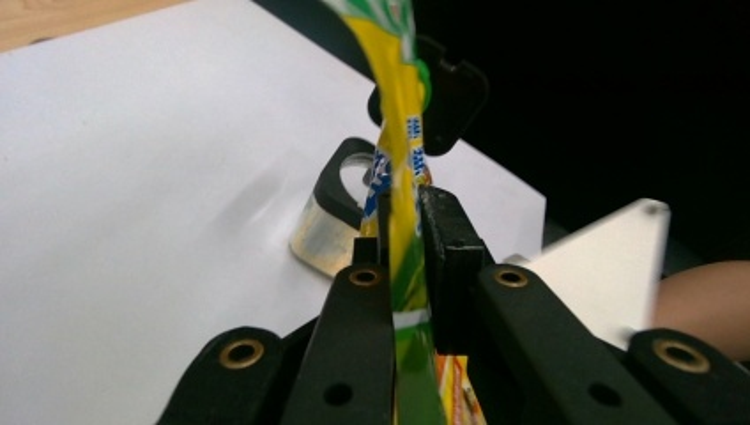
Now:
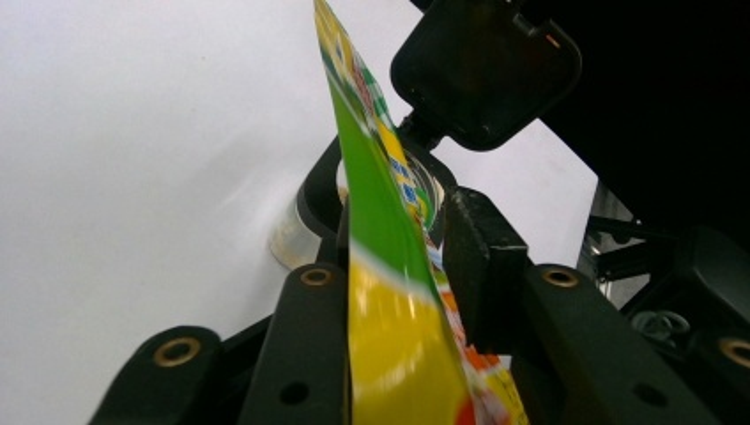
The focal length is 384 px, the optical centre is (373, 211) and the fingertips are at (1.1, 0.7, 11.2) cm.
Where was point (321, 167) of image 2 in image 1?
[327, 173]
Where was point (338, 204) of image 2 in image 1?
[350, 200]
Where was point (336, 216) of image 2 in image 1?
[352, 212]
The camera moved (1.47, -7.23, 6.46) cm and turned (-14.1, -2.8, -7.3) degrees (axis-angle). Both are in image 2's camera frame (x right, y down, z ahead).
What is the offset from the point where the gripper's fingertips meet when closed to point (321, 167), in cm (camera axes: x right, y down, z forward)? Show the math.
Match in image 1: (327, 173)
Lens distortion: small
Corrected for the turn = (327, 173) rotated by (14.1, 2.8, 7.3) degrees = (356, 69)
Parallax in y = 69 − 167 = -98 px
Pixels from centre = 69 − 211 = -142 px
Depth = (focal length × move down − pixels from centre × move ahead) ÷ parallax = (384 × (-7.23) − (-142) × 6.46) ÷ (-98) = (-2776.32 − (-917.32)) ÷ (-98) = -1859 ÷ (-98) = 19.0 cm
Right of the camera = (x − centre x) × depth ÷ focal length = (321 − 373) × 19.0 ÷ 384 = -2.6 cm
Down from the camera = (y − centre y) × depth ÷ focal length = (167 − 211) × 19.0 ÷ 384 = -2.2 cm
Offset = (right, down, depth) − fingertips = (-2.6, -2.2, 19.0) − (1.1, 0.7, 11.2) = (-3.7, -2.9, 7.8) cm
If I closed now, would that point be between the fingertips? no
